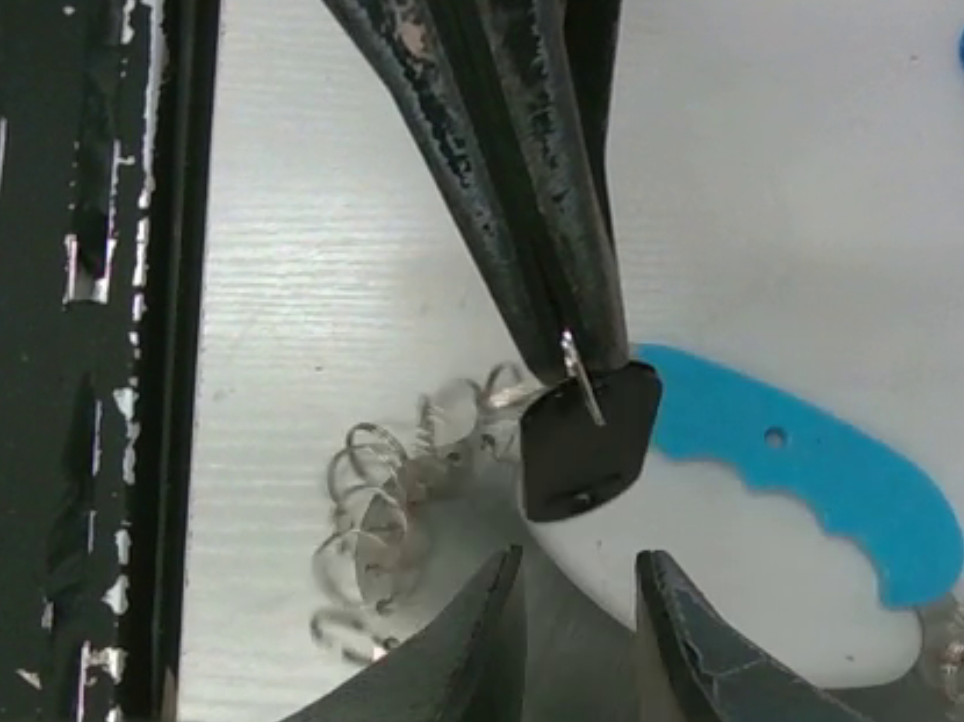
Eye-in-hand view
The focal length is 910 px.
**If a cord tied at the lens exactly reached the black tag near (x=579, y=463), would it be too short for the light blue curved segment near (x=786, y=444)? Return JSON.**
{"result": "yes"}

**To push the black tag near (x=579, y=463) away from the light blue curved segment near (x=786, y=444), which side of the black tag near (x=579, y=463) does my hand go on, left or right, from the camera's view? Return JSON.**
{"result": "right"}

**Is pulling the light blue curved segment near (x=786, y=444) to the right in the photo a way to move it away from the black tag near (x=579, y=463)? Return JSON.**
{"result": "yes"}

